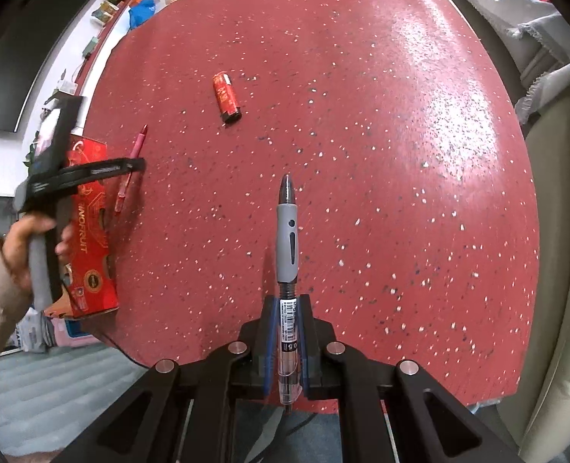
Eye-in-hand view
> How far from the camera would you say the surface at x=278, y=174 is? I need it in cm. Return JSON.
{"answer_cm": 20.8}
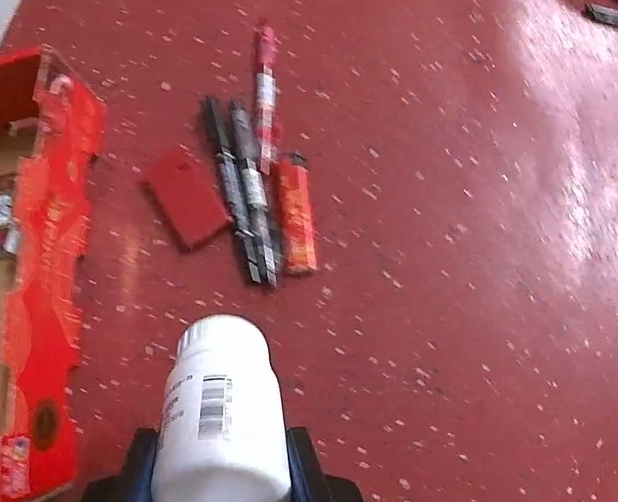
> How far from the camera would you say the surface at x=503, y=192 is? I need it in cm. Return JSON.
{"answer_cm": 28.9}
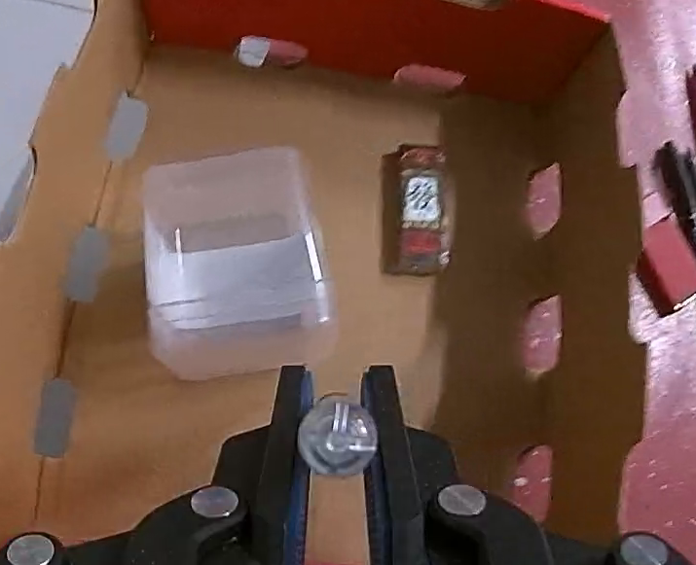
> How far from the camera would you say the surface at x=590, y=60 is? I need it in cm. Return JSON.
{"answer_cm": 28.7}
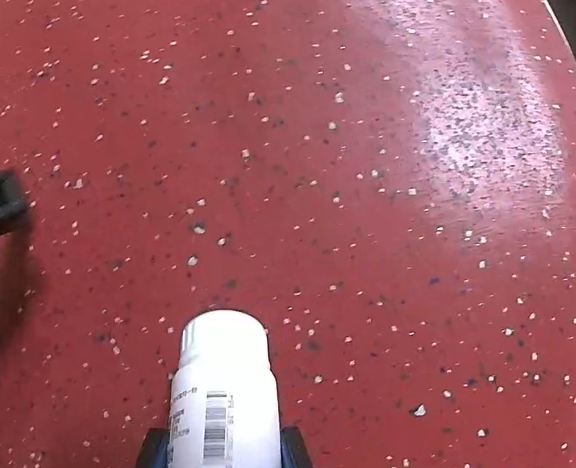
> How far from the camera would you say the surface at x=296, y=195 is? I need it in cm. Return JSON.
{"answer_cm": 18.0}
